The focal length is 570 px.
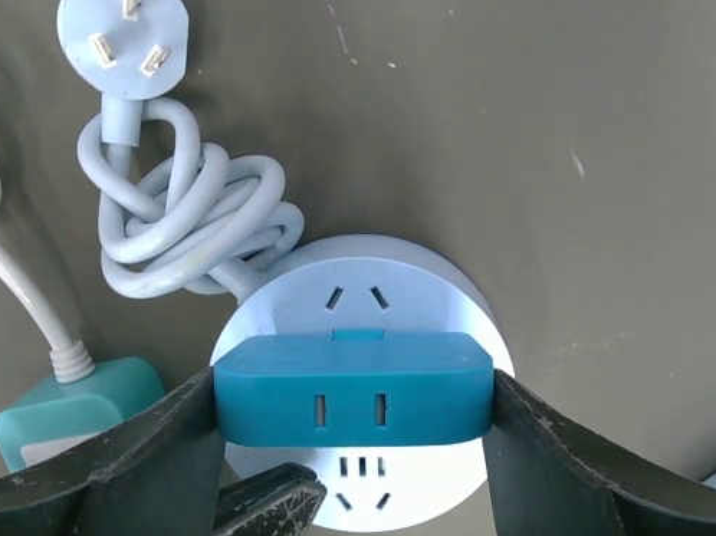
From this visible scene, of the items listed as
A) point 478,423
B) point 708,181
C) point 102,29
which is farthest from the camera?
point 708,181

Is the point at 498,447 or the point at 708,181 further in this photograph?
the point at 708,181

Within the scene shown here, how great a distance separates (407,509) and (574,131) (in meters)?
0.138

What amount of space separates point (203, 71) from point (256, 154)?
0.031 metres

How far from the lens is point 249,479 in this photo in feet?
0.571

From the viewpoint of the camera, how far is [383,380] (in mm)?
120

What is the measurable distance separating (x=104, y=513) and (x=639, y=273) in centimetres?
18.1

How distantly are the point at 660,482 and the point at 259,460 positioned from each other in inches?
5.54

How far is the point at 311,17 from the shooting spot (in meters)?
0.182

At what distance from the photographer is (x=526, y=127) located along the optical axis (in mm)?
185

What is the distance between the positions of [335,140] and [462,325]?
0.074 m

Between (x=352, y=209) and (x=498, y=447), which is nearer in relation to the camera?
(x=498, y=447)

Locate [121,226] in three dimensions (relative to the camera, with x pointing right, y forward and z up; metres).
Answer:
(-0.070, 0.169, 0.012)

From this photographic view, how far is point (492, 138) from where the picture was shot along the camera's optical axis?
0.186m

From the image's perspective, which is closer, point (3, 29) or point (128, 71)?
point (128, 71)

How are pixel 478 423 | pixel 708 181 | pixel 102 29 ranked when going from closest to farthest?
1. pixel 478 423
2. pixel 102 29
3. pixel 708 181

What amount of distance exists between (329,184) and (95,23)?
3.22 inches

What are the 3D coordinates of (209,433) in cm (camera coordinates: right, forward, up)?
(-3.2, 11.9, -3.5)

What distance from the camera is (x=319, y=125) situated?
7.45 inches

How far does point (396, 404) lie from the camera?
4.72 inches

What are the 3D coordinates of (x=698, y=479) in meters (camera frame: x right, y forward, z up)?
(0.132, 0.210, -0.082)

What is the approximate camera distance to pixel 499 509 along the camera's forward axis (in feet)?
0.398

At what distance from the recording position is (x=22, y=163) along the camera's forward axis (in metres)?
0.200
